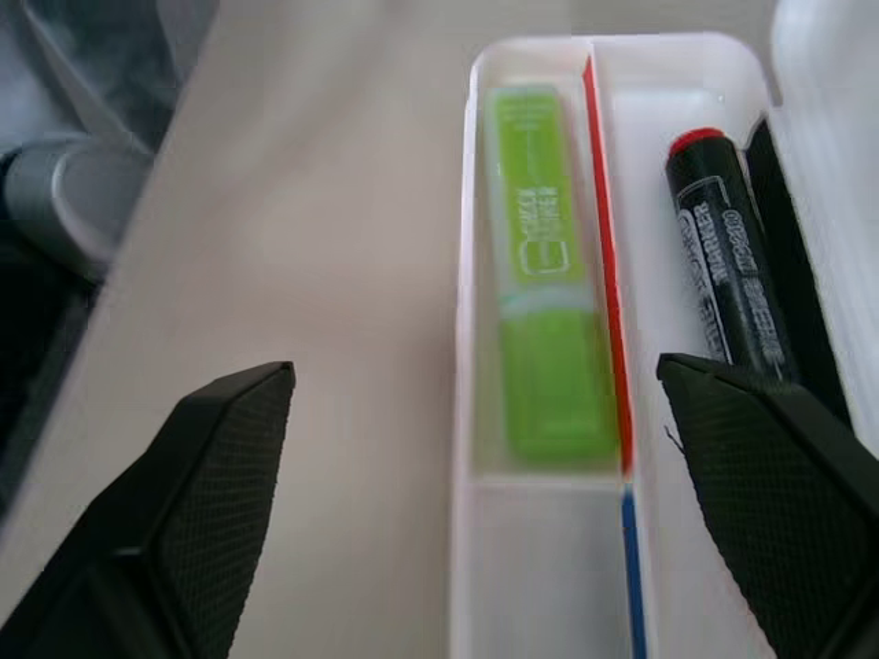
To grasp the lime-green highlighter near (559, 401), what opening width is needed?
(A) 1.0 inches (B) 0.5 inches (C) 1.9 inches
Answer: A
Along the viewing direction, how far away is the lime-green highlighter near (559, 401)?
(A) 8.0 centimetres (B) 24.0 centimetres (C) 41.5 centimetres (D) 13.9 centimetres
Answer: D
